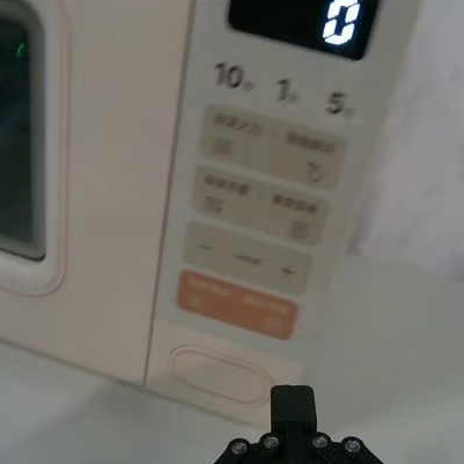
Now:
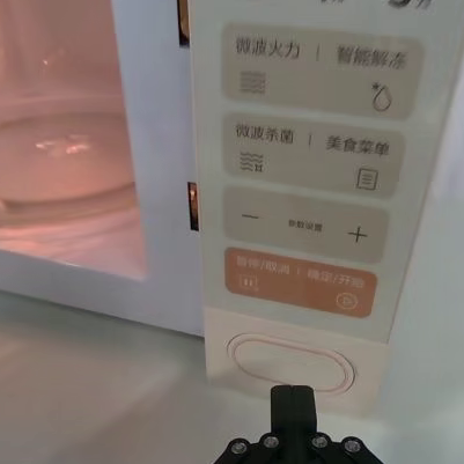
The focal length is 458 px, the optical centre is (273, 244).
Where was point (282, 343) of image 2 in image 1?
[216, 356]
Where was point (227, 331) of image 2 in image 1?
[170, 342]
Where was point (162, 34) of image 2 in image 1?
[159, 99]
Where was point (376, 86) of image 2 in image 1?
[312, 163]
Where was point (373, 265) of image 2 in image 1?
[296, 297]
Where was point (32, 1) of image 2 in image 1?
hidden
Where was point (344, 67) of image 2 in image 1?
[291, 147]
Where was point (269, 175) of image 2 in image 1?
[225, 216]
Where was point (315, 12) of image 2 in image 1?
[274, 107]
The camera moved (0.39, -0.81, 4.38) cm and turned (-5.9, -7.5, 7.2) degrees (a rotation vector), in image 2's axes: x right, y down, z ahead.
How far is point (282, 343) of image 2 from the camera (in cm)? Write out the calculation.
In image 1: (216, 356)
Lens distortion: small
With the camera's turn undone = (216, 356) rotated by (5.9, 7.5, -7.2) degrees = (288, 309)
Disparity in y = 309 - 343 = -34 px
Pixels from centre = 309 - 244 = 65 px
Depth = (focal length * move down - pixels from centre * move ahead) / disparity = (458 * (-0.81) - 65 * 4.38) / (-34) = (-370.98 - 284.7) / (-34) = -655.68 / (-34) = 19.3 cm
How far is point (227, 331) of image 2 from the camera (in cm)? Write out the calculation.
In image 1: (170, 342)
Lens distortion: small
With the camera's turn undone = (170, 342) rotated by (5.9, 7.5, -7.2) degrees = (242, 300)
Disparity in y = 300 - 331 = -31 px
Pixels from centre = 300 - 244 = 56 px
Depth = (focal length * move down - pixels from centre * move ahead) / disparity = (458 * (-0.81) - 56 * 4.38) / (-31) = (-370.98 - 245.28) / (-31) = -616.26 / (-31) = 19.9 cm
